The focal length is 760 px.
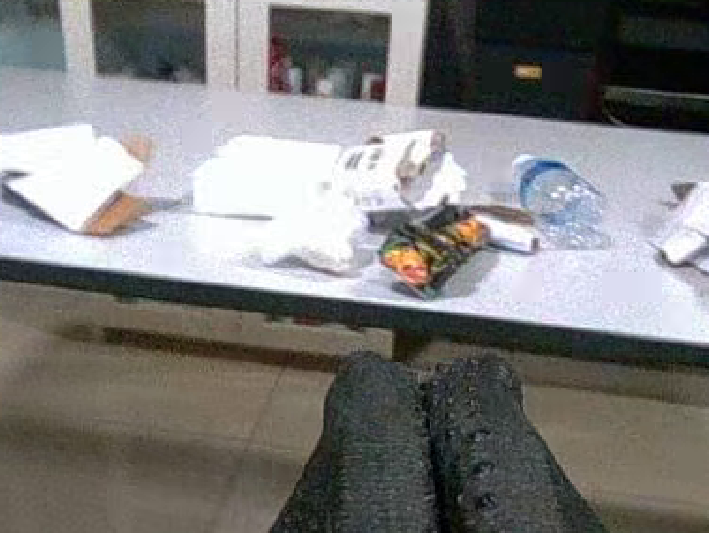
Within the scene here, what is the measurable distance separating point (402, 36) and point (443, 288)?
1046 mm

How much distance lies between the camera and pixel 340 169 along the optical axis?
597 mm

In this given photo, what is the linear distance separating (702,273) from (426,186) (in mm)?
216

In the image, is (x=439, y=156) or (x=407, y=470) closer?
(x=407, y=470)

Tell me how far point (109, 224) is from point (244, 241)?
0.10m

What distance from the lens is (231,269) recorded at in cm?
50.3

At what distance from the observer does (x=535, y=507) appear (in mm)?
66

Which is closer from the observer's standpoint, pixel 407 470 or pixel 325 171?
pixel 407 470

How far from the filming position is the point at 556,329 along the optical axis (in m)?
0.46

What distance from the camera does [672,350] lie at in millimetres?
457

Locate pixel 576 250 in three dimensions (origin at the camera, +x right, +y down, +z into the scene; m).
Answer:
(0.173, -0.012, 0.589)

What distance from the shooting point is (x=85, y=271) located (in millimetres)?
493

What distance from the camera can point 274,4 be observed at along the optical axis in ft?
4.77

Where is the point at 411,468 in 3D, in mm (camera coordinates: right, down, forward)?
(5, 19, 71)

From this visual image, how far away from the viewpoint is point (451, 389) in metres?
0.09

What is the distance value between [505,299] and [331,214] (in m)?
0.13

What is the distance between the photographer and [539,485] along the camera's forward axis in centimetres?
6.9

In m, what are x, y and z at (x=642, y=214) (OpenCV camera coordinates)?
(0.261, -0.046, 0.688)

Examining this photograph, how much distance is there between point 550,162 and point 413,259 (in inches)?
9.24

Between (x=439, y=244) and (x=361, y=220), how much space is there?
64 millimetres
